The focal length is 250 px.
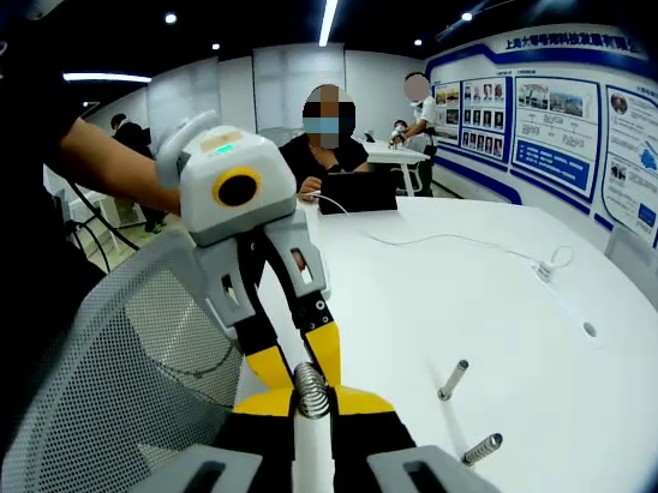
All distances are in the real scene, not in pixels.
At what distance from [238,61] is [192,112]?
1312 millimetres

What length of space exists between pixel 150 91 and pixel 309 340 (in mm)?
5994

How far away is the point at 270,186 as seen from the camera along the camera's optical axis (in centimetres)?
14.6

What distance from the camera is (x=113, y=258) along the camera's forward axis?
215.9 centimetres

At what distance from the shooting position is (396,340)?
0.302 metres

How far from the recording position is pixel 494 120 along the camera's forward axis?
7.684 feet

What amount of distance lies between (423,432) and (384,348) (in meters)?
0.119

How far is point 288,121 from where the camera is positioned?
4.224 metres

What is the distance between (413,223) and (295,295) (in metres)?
0.549

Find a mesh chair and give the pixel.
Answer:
[143,367]

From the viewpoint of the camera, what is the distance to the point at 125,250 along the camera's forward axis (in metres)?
2.323

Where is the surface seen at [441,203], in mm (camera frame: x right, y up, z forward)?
(389, 155, 810)

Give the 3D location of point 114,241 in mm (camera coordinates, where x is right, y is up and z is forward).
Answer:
(-2734, 139, 2388)

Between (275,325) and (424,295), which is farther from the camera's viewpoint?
(424,295)

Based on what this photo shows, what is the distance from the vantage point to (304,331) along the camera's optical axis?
0.147 m

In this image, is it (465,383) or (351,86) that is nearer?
(465,383)

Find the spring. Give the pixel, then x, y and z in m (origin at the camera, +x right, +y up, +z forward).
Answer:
[312, 390], at (-0.007, -0.071, 0.111)

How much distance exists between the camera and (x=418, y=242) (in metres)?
0.543

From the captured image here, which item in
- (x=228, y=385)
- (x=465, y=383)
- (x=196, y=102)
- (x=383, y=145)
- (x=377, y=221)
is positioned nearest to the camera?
(x=465, y=383)
